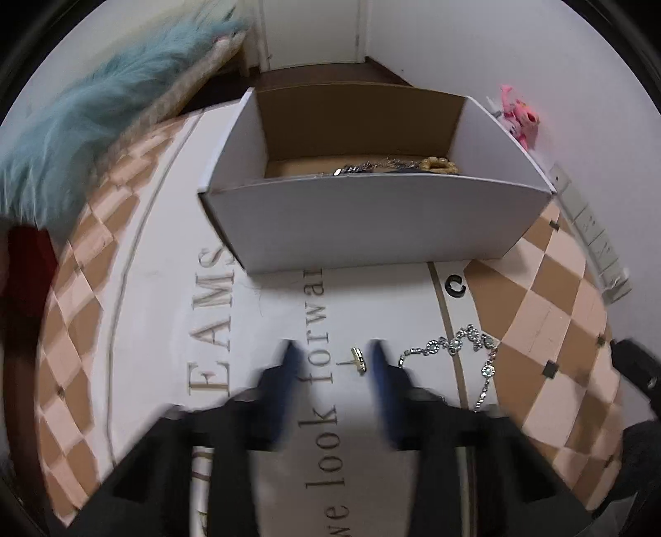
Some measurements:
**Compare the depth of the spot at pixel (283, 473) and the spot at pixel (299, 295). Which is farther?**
The spot at pixel (299, 295).

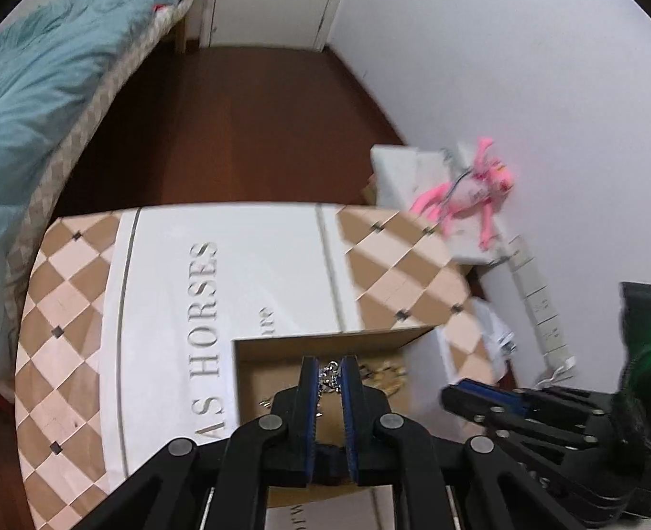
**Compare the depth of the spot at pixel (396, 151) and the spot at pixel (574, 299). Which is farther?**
The spot at pixel (396, 151).

